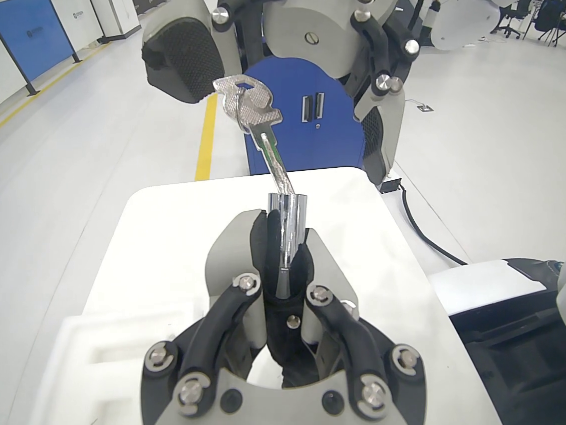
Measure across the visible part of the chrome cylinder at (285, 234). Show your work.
Physical size ≈ 4.8 cm
Edges: (283, 298), (287, 194)
Size in the image = sqrt((287 - 283)^2 + (298 - 194)^2) = 104 px
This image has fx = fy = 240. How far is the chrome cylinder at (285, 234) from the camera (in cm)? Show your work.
Distance from the camera = focal length * physical size / size in the image = 240 * 4.8 / 104 = 11.1 cm
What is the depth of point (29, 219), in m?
1.382
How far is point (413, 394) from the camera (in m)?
0.061
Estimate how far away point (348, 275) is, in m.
0.425
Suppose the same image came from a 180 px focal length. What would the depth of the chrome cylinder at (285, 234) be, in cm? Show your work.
Distance from the camera = focal length * physical size / size in the image = 180 * 4.8 / 104 = 8.3 cm
